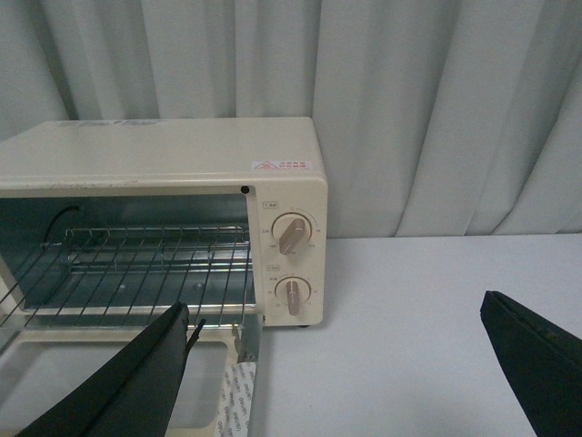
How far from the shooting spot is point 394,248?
1.906 ft

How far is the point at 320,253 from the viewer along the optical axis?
1.153ft

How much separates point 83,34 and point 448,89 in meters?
0.437

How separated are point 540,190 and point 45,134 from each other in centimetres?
68.0

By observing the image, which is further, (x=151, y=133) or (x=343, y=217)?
(x=343, y=217)

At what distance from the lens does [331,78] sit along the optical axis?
0.447 m

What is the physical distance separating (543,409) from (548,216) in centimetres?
61.6

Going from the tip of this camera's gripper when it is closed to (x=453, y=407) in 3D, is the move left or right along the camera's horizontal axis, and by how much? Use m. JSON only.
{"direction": "right", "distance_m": 0.151}

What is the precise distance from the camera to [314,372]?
385 mm

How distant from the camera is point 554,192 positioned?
1.782 feet

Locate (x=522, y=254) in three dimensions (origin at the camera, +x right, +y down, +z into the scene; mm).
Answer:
(362, 49, 563)

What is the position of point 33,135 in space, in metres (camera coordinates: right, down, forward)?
(-0.304, -0.103, 0.421)

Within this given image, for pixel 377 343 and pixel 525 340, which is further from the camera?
pixel 377 343

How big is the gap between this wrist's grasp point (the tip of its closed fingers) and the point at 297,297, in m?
0.274

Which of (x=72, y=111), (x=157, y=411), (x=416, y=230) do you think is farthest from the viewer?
(x=416, y=230)

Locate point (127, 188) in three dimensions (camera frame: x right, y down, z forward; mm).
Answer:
(-141, -30, 309)

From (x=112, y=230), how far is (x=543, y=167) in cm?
62.3

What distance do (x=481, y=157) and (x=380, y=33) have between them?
8.49 inches

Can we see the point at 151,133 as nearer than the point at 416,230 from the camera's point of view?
Yes

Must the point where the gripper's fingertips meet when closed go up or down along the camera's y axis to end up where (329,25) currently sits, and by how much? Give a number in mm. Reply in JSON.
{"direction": "up", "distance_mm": 249}

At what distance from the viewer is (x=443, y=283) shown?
0.507m

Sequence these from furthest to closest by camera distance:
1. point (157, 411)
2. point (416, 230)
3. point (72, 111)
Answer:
point (416, 230)
point (72, 111)
point (157, 411)

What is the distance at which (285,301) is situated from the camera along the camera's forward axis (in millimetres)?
384

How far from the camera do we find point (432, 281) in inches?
20.12

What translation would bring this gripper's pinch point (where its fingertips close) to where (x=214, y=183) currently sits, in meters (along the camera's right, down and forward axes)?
(-0.074, -0.056, 0.211)

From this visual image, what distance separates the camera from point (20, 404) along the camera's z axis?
35.3cm

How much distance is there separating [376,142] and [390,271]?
18.7cm
